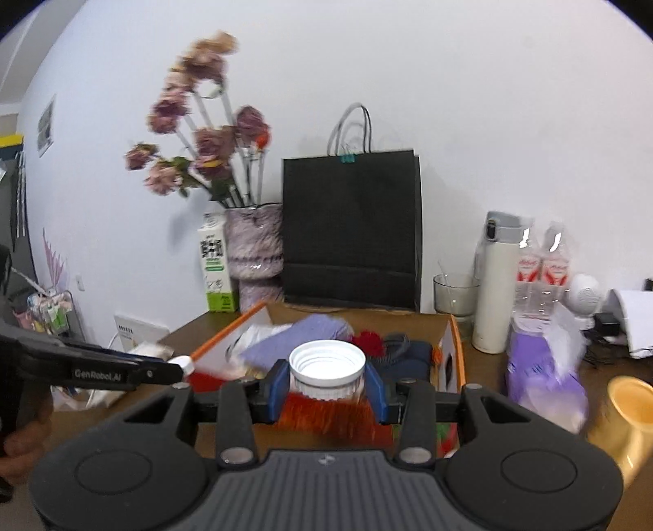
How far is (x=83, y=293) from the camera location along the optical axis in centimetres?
122.1

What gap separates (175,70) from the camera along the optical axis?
1.296 feet

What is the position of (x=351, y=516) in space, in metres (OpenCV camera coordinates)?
(0.004, 0.037, 0.040)

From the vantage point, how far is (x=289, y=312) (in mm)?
532

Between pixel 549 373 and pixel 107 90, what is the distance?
1.510m

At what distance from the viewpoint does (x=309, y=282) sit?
0.571m

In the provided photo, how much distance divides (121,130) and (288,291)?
0.891 m

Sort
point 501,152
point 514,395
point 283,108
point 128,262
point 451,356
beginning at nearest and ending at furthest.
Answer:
1. point 514,395
2. point 451,356
3. point 501,152
4. point 283,108
5. point 128,262

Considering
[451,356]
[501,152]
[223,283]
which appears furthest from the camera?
[223,283]

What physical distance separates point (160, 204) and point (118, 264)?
15.73 inches

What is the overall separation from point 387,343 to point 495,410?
1.192 feet

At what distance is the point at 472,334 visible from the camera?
505mm

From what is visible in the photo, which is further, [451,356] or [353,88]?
[353,88]

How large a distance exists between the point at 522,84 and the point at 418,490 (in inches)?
25.64

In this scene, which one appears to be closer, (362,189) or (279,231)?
(362,189)

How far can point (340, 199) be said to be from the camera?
504 millimetres

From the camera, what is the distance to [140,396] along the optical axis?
38.1cm

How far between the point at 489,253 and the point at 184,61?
53.8cm

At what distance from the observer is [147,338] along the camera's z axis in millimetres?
1034

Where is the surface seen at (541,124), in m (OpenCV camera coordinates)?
(0.401, -0.319, 0.400)

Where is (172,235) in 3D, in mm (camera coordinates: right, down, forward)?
(-472, -178, 822)

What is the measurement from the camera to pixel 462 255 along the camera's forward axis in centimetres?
55.3

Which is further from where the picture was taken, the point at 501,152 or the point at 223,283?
the point at 223,283
